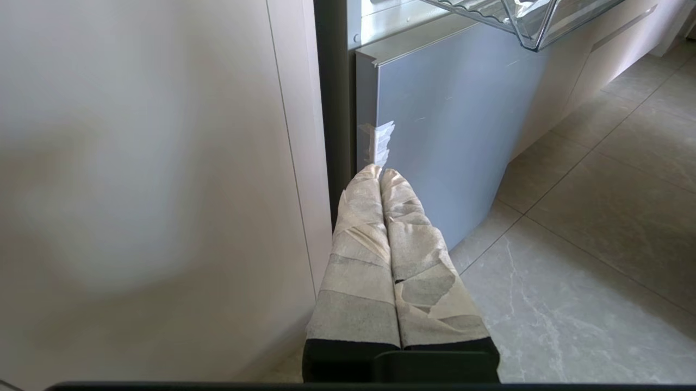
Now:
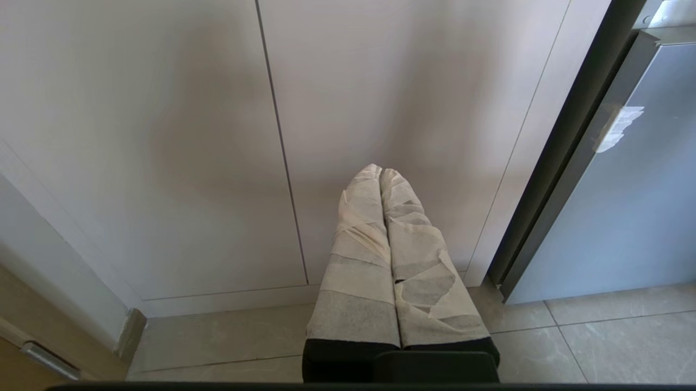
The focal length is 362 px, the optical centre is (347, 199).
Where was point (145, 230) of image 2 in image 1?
out of view
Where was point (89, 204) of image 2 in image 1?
out of view
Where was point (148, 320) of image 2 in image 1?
out of view
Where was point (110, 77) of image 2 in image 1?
out of view
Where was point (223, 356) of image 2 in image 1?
out of view
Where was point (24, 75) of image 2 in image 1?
out of view
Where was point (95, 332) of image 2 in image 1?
out of view
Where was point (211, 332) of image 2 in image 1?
out of view
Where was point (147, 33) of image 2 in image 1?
out of view
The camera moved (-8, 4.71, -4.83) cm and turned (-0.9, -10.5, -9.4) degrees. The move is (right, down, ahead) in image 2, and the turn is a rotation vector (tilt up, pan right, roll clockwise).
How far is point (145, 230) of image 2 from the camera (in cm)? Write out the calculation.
Match in image 1: out of view, so can't triangulate
Depth ≈ 77.6 cm
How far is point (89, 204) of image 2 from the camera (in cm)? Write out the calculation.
Match in image 1: out of view, so can't triangulate
Depth ≈ 70.1 cm
